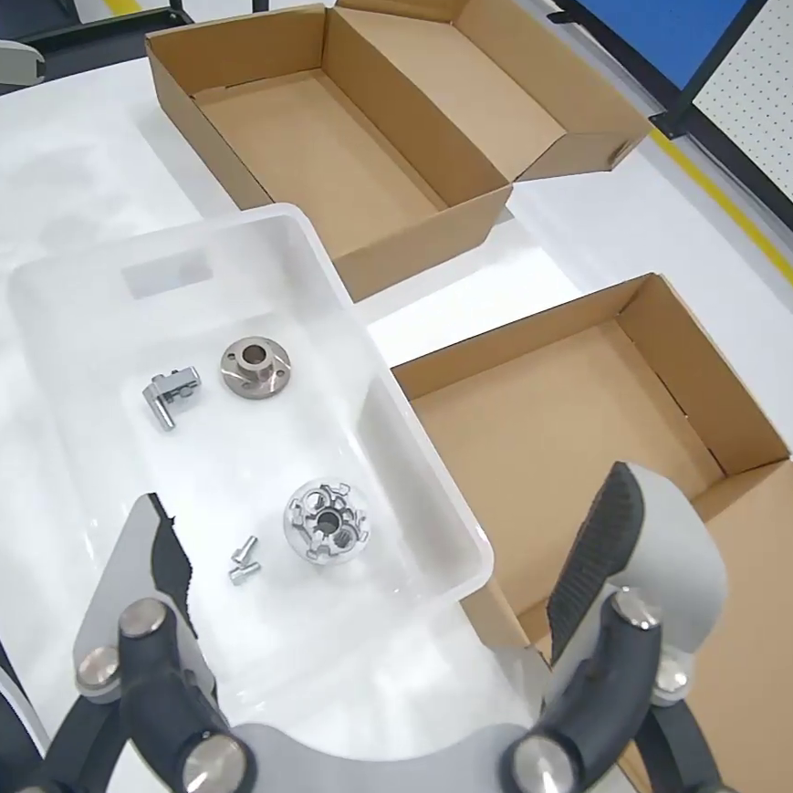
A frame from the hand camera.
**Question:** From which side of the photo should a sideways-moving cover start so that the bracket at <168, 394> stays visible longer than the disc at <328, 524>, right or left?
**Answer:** right

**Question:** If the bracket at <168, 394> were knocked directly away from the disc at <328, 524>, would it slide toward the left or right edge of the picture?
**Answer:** left

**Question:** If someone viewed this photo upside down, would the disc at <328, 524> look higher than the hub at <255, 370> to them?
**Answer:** yes

